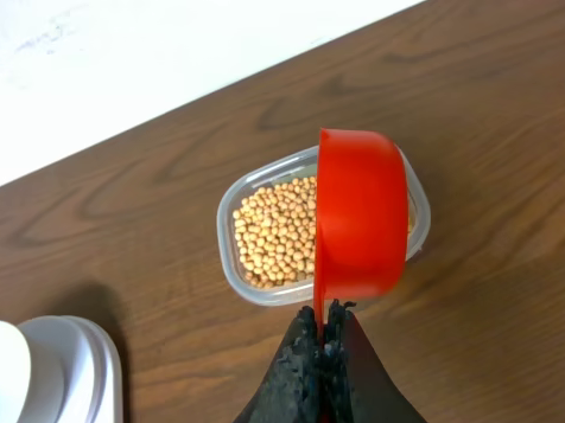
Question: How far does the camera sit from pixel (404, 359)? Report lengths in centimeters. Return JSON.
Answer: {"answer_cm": 29.2}

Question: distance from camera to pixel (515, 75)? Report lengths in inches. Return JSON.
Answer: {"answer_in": 15.1}

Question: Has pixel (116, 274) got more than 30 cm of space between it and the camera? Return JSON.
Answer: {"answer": true}

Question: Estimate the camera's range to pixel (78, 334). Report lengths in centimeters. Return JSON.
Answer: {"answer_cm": 35.2}

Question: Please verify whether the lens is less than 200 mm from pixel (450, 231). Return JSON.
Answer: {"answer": false}

